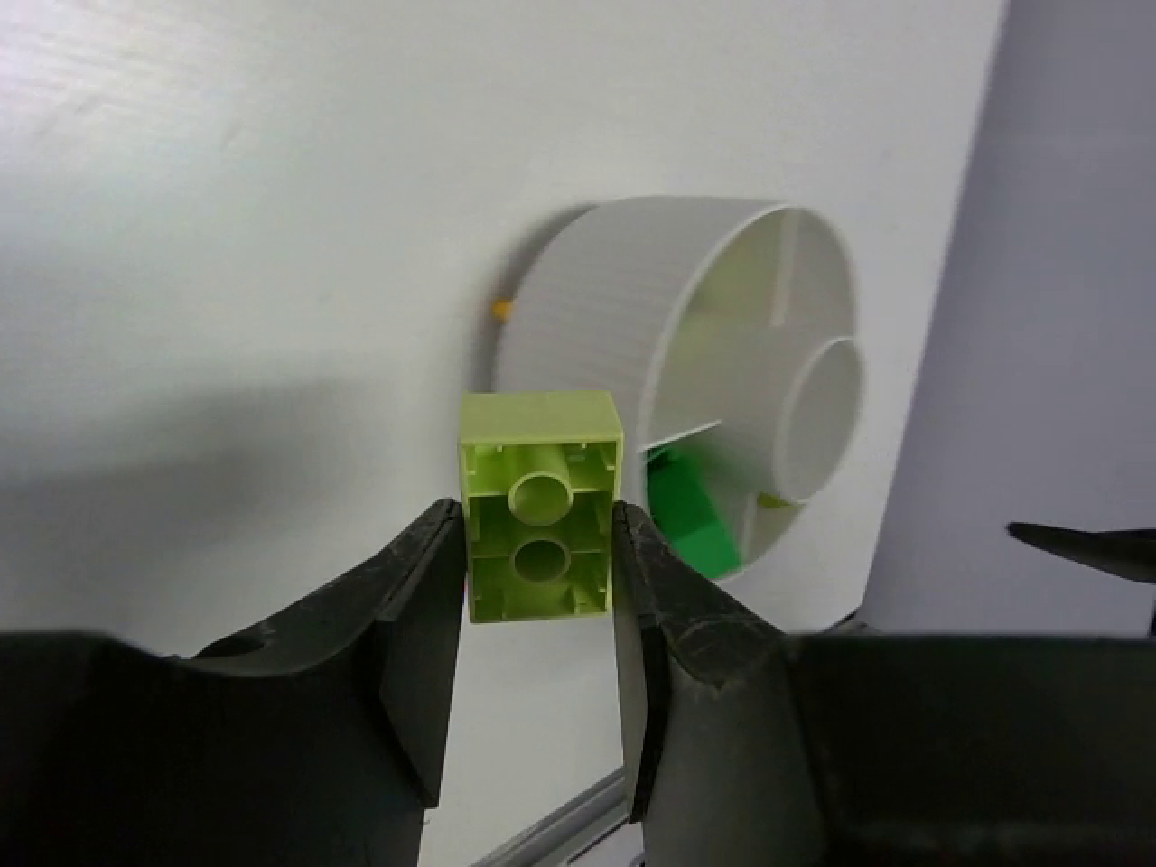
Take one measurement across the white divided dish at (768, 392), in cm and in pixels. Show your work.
Real size ≈ 14.1 cm
Edges: (542, 254), (851, 430)
Size in the image = √((851 - 542)² + (430 - 254)²) = 356 px
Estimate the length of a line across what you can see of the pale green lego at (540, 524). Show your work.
Real size ≈ 4.9 cm
Edges: (540, 392), (540, 618)
Size in the image = 618 - 392 = 226 px
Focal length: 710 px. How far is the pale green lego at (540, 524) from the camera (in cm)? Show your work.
Distance = focal length · real size / size in the image = 710 · 4.9 / 226 = 15.4 cm
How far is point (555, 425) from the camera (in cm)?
14.1
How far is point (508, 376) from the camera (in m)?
0.28
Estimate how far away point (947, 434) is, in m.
0.70
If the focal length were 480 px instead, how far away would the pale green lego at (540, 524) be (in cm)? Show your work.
Distance = focal length · real size / size in the image = 480 · 4.9 / 226 = 10.4 cm
